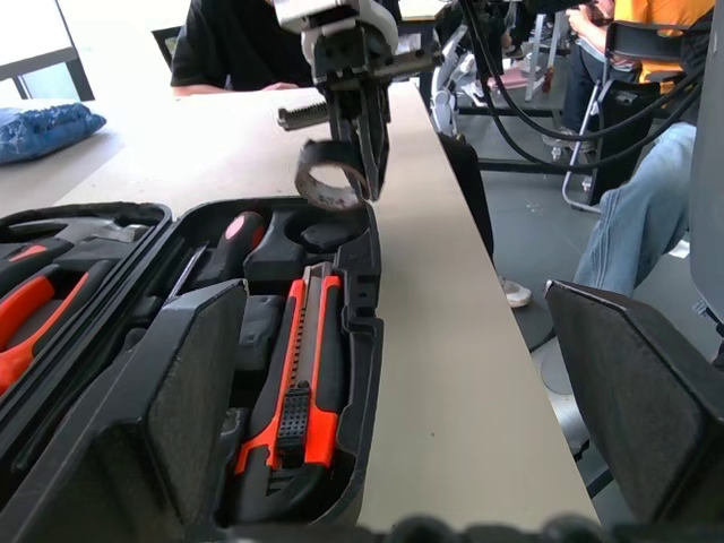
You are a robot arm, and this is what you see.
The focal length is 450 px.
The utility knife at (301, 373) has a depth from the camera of 8 inches.
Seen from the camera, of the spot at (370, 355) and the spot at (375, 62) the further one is the spot at (375, 62).
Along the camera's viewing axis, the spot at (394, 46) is 11 inches out.
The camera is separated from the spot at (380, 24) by 10 inches.
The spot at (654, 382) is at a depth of 3 inches.
